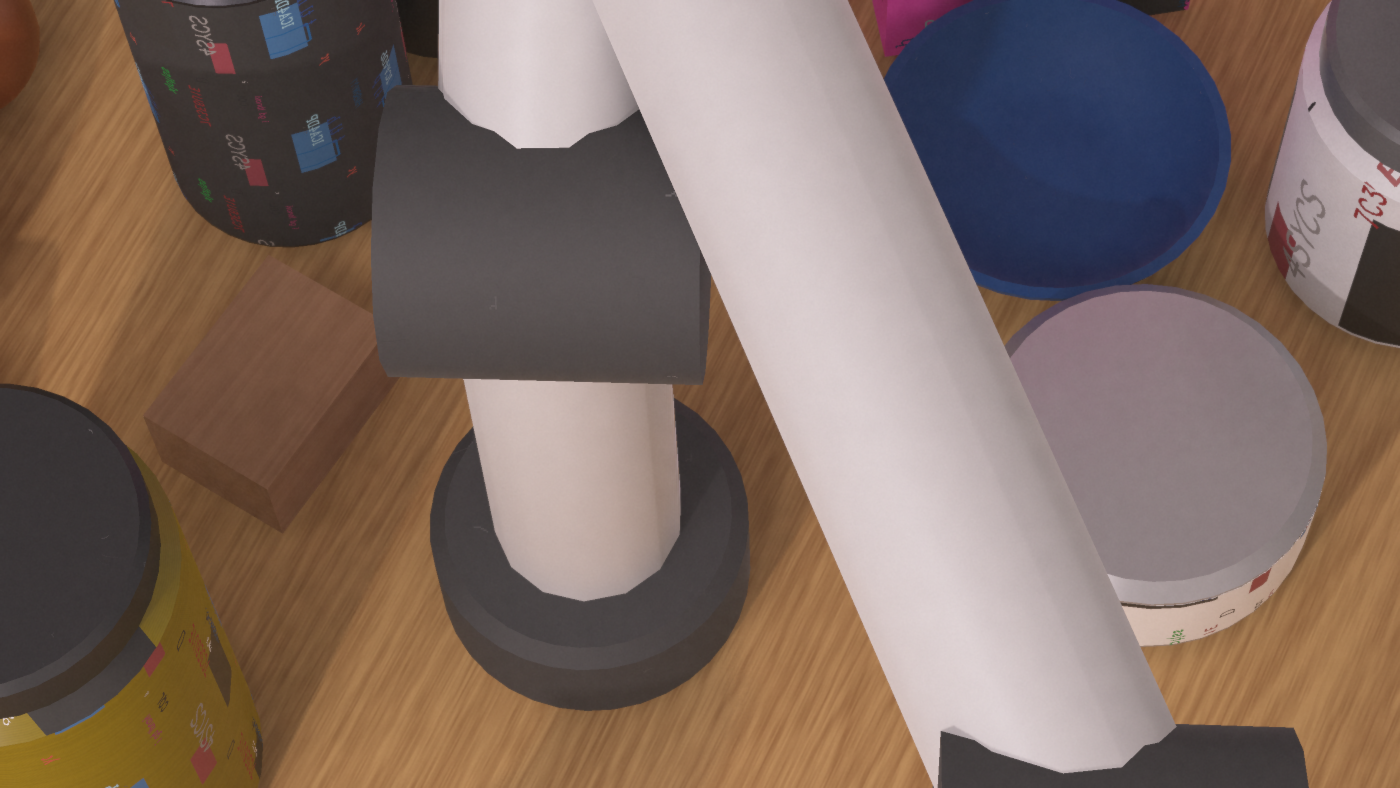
the bowl near (1063, 141) observed depth (cm): 84.1
the spot at pixel (1143, 389) observed depth (cm): 77.4
the spot at pixel (1244, 665) observed depth (cm): 78.0
the can near (1177, 449) observed depth (cm): 76.7
the spot at pixel (414, 31) observed depth (cm): 85.1
the block near (271, 394) observed depth (cm): 78.9
the spot at pixel (305, 292) depth (cm): 80.1
